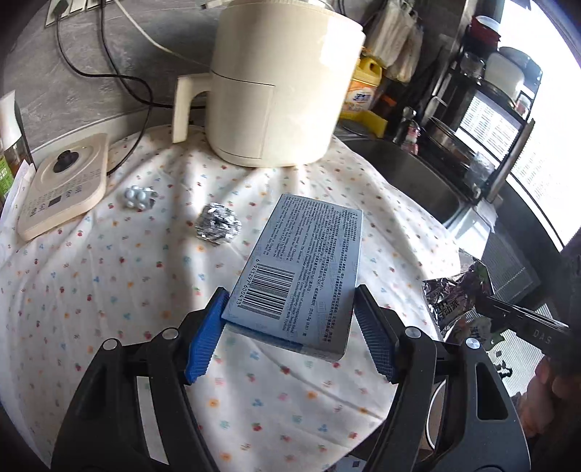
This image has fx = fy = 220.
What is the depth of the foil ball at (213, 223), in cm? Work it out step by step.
True size ≈ 4.4 cm
Opposite edges: (198, 215), (237, 235)
Size in the image = √((237 − 198)² + (235 − 215)²) = 44 px
Distance from the camera = focal length × true size / size in the image = 220 × 4.4 / 44 = 22.0 cm
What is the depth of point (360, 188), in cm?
34.5
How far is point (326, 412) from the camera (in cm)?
13.8
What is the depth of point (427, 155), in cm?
57.2
